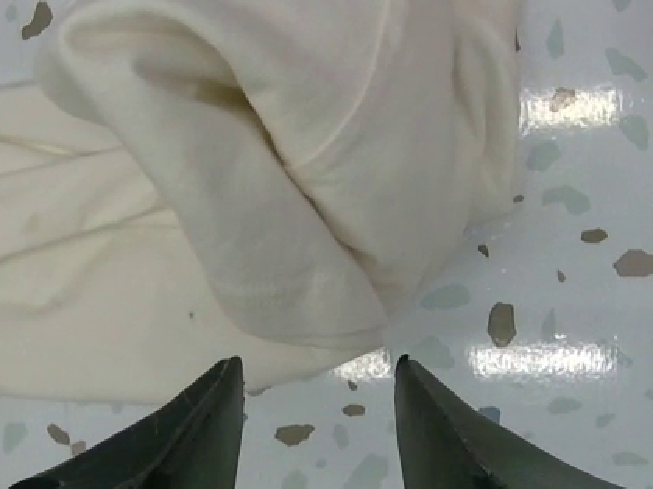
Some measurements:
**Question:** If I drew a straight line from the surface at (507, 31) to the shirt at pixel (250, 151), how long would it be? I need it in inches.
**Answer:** About 5.0 inches.

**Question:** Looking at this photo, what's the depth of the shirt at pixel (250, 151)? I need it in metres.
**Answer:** Close to 0.165 metres.

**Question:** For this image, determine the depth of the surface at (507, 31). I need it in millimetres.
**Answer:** Around 238 millimetres.

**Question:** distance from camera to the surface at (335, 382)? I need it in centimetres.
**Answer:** It's 28.1 centimetres away.

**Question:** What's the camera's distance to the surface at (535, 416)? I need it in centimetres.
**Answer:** About 27.0 centimetres.

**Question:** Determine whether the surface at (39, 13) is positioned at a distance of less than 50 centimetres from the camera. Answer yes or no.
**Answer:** yes

